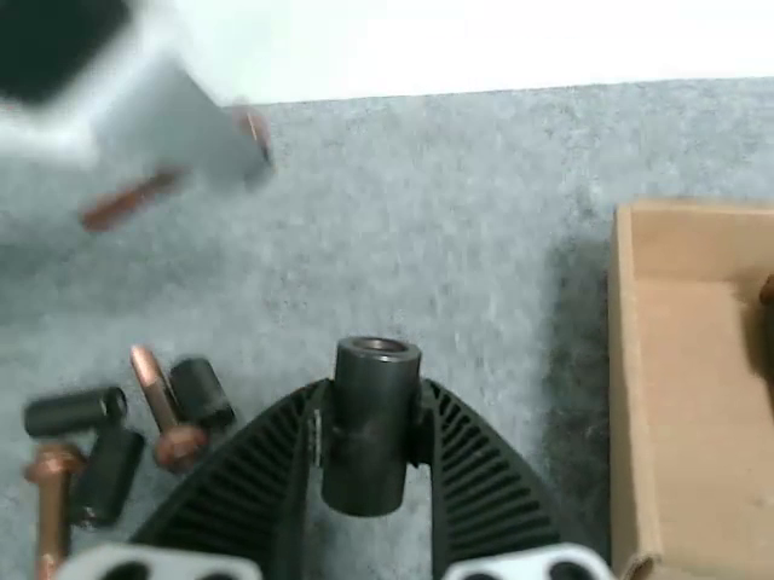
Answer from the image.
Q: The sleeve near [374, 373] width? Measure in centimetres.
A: 1.7 centimetres
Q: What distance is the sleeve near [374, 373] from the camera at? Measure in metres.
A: 0.116 metres
